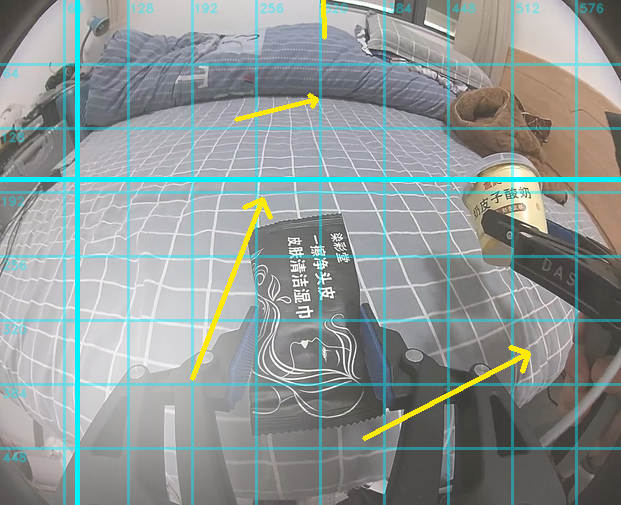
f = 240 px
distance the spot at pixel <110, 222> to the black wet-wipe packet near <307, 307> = 31.6 cm.
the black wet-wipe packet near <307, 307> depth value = 10.7 cm.
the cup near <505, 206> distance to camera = 12.8 cm.
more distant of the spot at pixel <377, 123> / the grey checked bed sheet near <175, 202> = The spot at pixel <377, 123>.
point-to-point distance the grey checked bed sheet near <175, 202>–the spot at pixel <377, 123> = 57.7 cm.
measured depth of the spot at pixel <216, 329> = 17.8 cm.
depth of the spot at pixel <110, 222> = 24.6 cm.
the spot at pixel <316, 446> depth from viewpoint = 12.9 cm.
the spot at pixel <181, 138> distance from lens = 44.2 cm.
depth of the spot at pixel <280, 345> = 9.7 cm.
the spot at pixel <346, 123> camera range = 55.4 cm.
